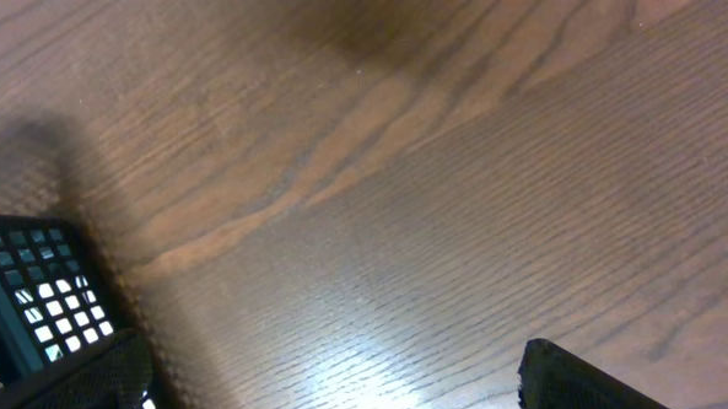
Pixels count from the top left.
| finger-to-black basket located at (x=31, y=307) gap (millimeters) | 213 |
